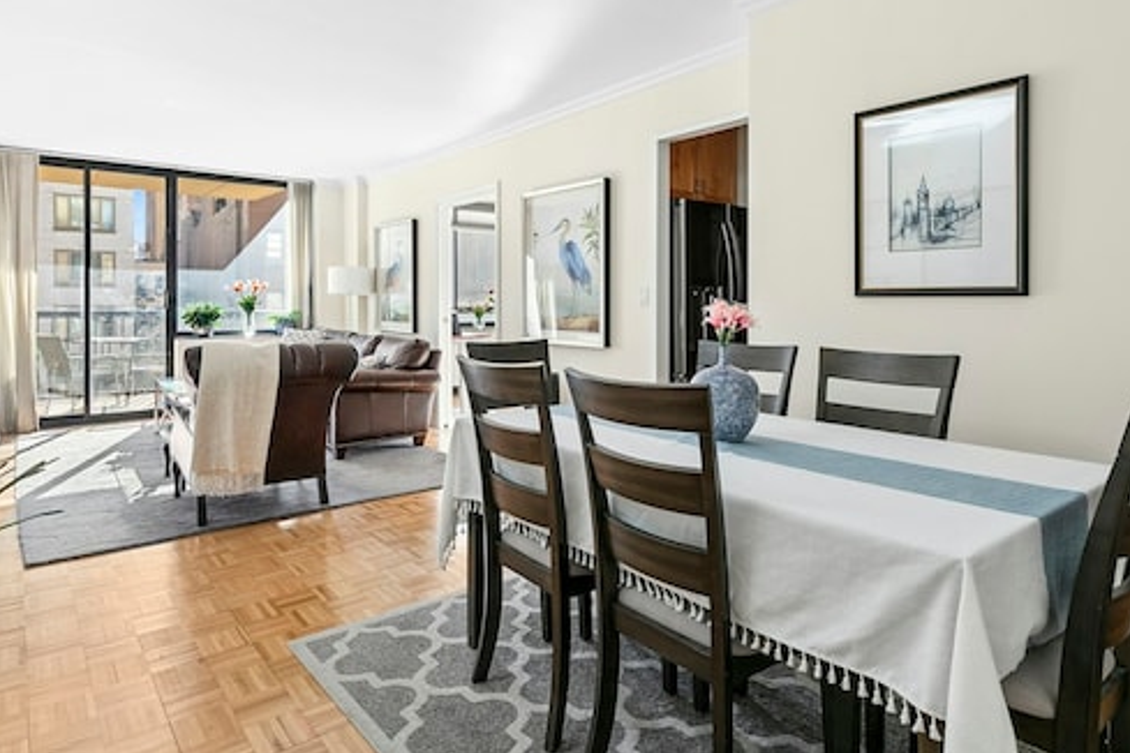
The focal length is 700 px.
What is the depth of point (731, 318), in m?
2.00
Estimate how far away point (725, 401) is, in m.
1.91
